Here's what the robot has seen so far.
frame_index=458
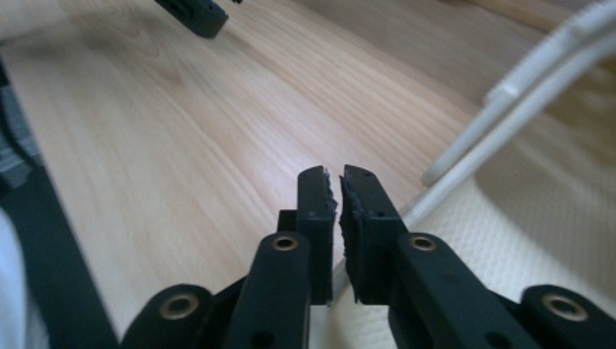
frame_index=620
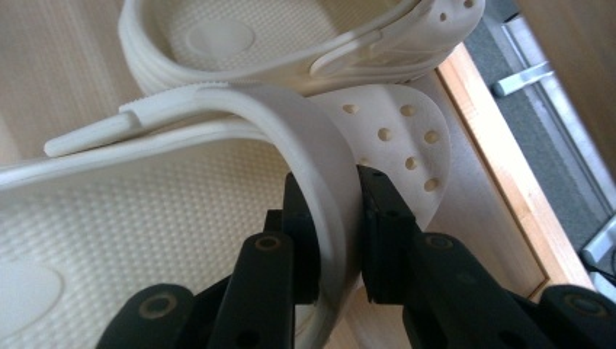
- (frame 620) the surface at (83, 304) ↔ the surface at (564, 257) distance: 378 mm
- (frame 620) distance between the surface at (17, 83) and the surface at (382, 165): 210 mm
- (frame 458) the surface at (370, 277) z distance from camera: 79 mm
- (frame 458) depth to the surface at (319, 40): 248 mm
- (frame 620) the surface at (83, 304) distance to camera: 129 mm
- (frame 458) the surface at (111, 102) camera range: 225 mm
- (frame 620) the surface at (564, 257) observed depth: 298 mm
